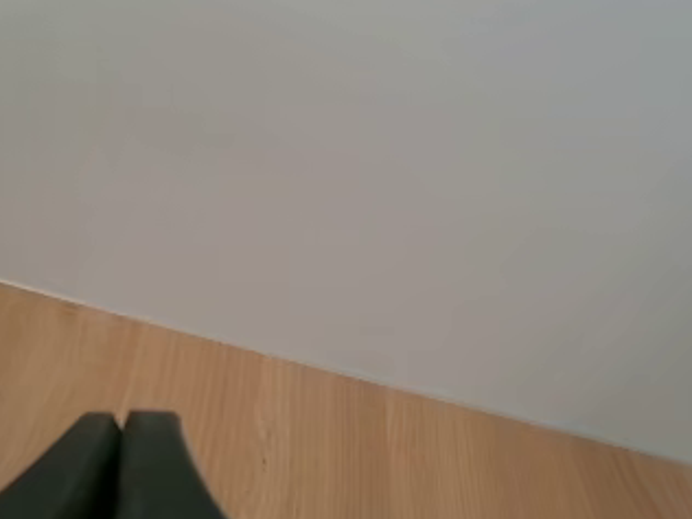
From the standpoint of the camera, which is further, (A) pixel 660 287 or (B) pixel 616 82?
(A) pixel 660 287

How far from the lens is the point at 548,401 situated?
0.578m

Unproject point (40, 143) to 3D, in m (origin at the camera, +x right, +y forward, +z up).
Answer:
(-0.182, 0.485, 0.069)

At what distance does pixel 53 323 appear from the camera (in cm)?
52.1

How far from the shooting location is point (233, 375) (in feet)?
1.746

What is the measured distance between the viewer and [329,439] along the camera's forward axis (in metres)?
0.512

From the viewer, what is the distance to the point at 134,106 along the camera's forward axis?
0.472 m

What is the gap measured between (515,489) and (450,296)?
0.119m

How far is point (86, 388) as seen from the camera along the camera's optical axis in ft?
1.581

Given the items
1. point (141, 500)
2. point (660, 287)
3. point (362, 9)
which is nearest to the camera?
point (141, 500)

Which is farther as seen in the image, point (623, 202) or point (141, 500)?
point (623, 202)

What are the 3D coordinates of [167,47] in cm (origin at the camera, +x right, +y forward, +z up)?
(-9.8, 45.4, 11.7)

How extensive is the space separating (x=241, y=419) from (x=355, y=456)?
7.0 centimetres

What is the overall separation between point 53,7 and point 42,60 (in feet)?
0.105

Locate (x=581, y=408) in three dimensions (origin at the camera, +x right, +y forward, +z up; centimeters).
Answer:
(15.0, 58.0, -9.6)

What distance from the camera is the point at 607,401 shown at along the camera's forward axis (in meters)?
0.577

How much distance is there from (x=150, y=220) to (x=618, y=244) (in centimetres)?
27.6

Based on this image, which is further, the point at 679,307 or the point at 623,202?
the point at 679,307

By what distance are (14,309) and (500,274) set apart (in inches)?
11.90

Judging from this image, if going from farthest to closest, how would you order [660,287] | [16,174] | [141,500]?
[660,287] > [16,174] > [141,500]

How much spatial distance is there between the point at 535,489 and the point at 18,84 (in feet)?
1.271

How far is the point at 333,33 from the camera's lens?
0.451 meters

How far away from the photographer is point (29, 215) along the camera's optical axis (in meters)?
0.510
